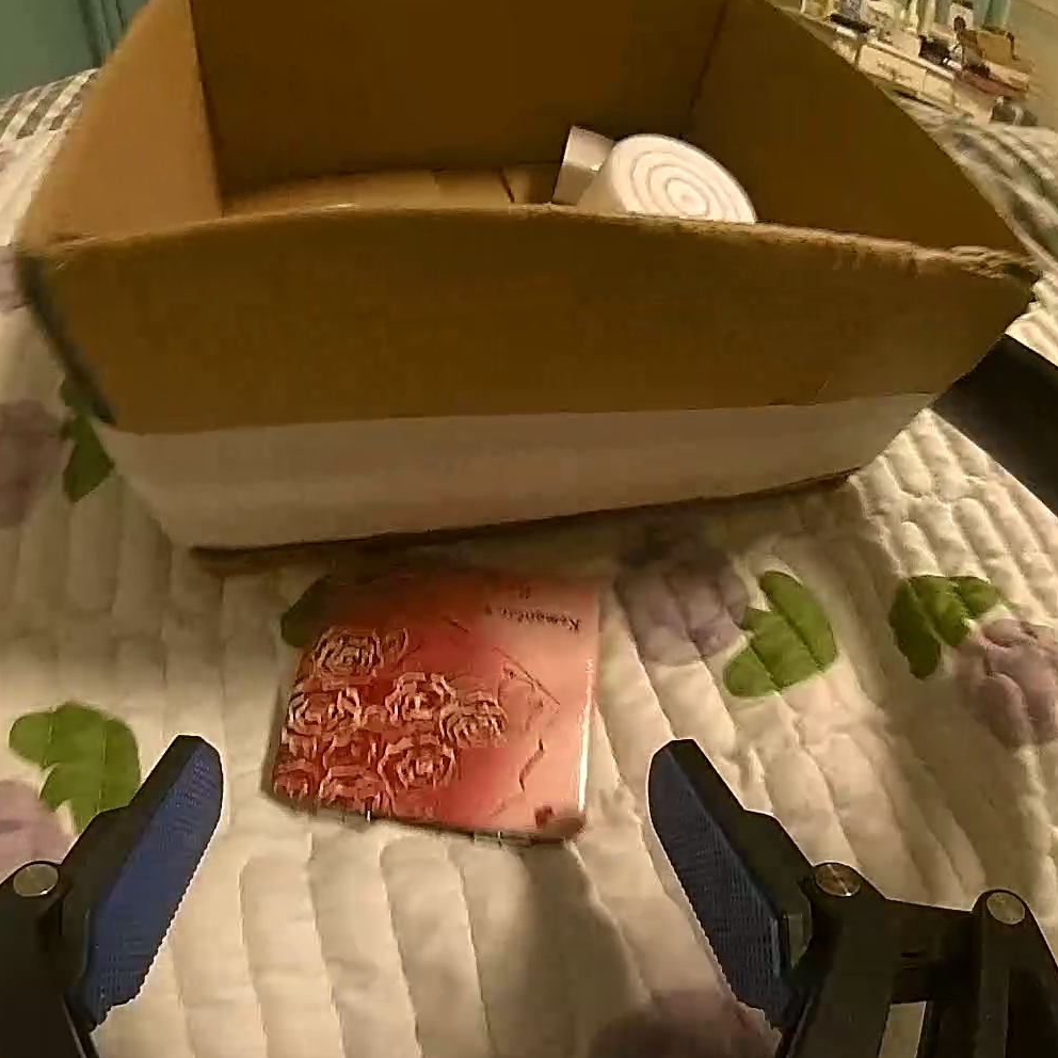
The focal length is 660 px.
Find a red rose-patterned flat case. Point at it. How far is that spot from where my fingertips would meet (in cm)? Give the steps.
Where the fingertips would meet: at (431, 744), depth ≈ 13.1 cm
Red rose-patterned flat case: at (442, 703), depth ≈ 14.7 cm
Ahead = object depth - fingertip depth = 14.7 - 13.1 = 1.6 cm
Right of the fingertips ≈ 0.2 cm
Down from the fingertips ≈ -0.5 cm
Straight-line distance = √(ahead² + right² + down²) = √(1.6² + 0.2² + (-0.5)²) = 1.7 cm
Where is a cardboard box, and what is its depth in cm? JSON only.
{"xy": [511, 346], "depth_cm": 9.9}
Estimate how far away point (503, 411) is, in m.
0.114
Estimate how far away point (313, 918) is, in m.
0.118
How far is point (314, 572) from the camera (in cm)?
17.3
